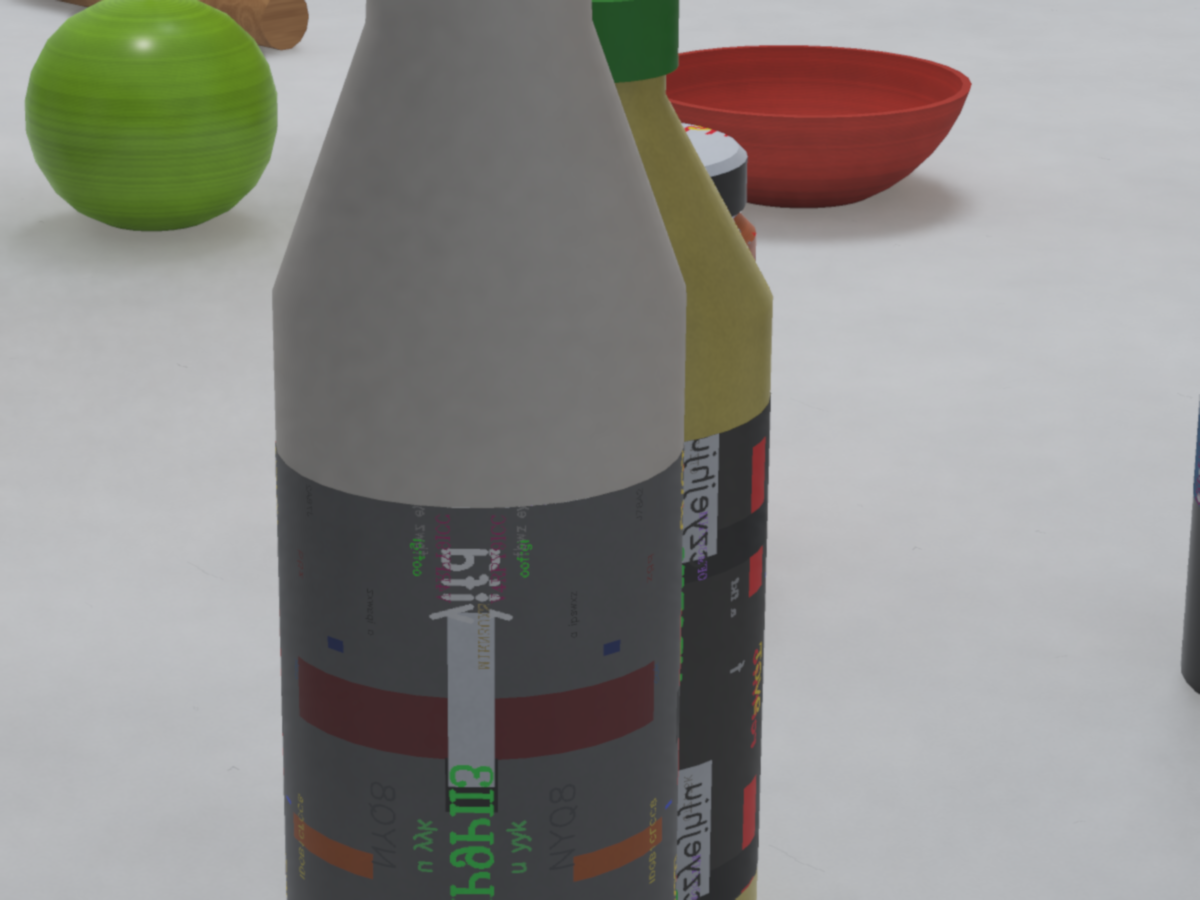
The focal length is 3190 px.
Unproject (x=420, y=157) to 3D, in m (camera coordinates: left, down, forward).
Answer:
(0.024, -0.040, 0.435)

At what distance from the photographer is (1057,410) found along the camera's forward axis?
857 millimetres

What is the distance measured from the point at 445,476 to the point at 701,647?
9.8 cm

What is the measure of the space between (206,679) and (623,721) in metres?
0.23

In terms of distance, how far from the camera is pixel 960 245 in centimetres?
101.8

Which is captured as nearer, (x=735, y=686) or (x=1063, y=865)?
(x=735, y=686)

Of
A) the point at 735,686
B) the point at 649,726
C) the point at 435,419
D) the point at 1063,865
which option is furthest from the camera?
the point at 1063,865

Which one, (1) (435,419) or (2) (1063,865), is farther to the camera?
(2) (1063,865)

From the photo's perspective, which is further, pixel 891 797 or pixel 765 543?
pixel 891 797

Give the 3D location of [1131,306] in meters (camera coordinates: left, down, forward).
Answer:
(-0.159, -0.043, 0.953)

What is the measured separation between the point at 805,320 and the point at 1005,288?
0.239ft

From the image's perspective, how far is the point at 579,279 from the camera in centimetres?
43.7

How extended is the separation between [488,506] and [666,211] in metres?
0.09

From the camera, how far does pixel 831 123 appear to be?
1.02 meters

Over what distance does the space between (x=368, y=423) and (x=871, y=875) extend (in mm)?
191

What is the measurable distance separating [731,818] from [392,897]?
0.313 ft

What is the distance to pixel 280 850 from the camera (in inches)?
23.59

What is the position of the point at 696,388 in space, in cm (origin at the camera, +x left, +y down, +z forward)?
(-1.5, -1.0, 50.9)

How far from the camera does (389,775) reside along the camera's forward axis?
456 mm

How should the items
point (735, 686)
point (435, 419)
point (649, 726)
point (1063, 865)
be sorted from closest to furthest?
point (435, 419)
point (649, 726)
point (735, 686)
point (1063, 865)

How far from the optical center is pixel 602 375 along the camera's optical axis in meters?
0.44

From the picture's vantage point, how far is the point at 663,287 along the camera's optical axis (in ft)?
1.48

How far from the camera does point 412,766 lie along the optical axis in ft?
1.49
